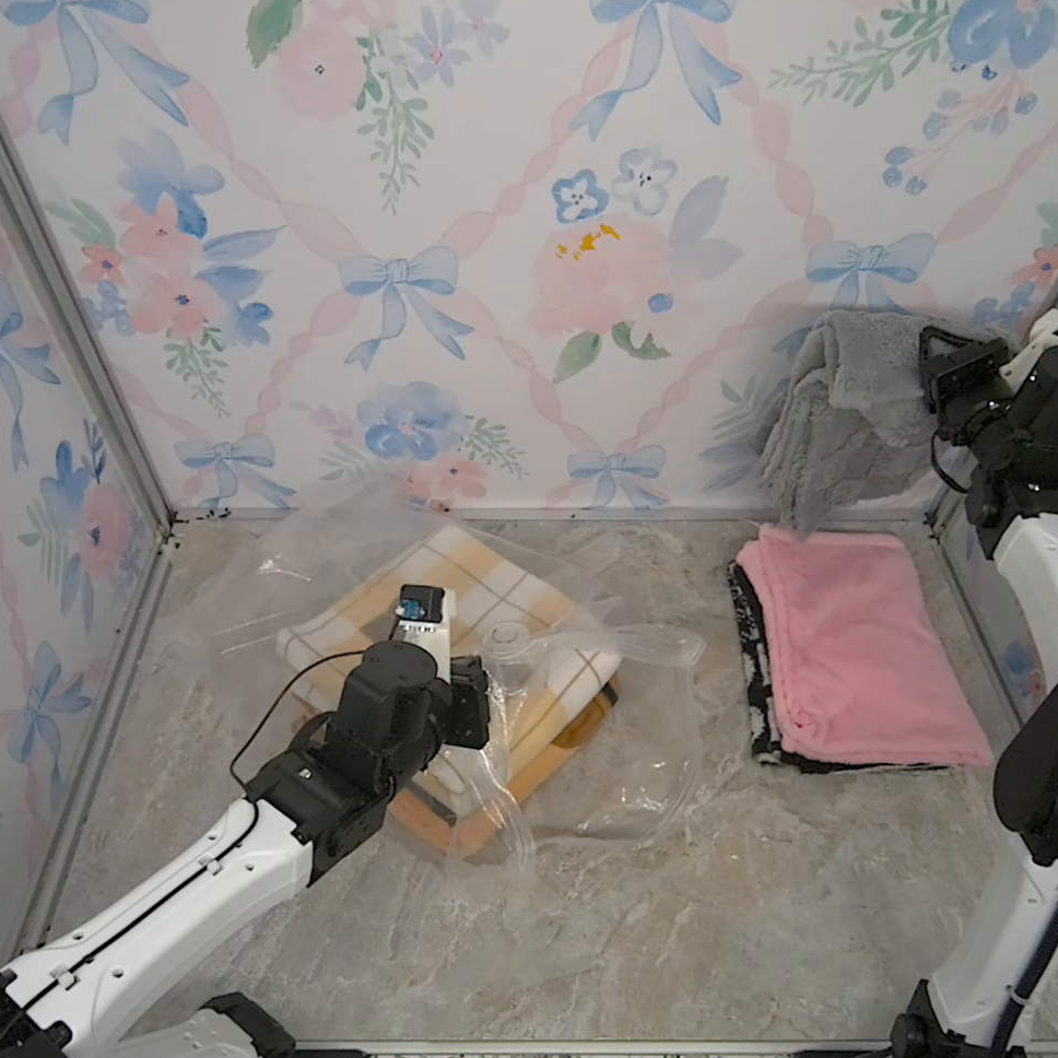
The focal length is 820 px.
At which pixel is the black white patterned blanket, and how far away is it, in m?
(748, 608), 1.085 m
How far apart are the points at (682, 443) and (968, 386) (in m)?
0.455
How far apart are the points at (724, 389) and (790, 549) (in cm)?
23.5
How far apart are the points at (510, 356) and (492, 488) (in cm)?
22.4
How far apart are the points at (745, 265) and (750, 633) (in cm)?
45.6
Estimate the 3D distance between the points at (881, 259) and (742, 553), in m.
0.390
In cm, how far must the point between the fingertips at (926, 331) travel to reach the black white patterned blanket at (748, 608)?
39.2
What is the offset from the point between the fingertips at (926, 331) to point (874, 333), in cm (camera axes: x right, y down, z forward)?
-5.8, 0.6, -1.1
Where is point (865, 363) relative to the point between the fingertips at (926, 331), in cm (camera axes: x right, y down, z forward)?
-6.8, 3.6, -0.9
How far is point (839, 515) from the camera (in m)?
1.113
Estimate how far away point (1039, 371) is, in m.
0.666
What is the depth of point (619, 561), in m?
1.185
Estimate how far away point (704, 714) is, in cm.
102.2
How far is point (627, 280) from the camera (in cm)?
99.5
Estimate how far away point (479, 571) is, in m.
1.014
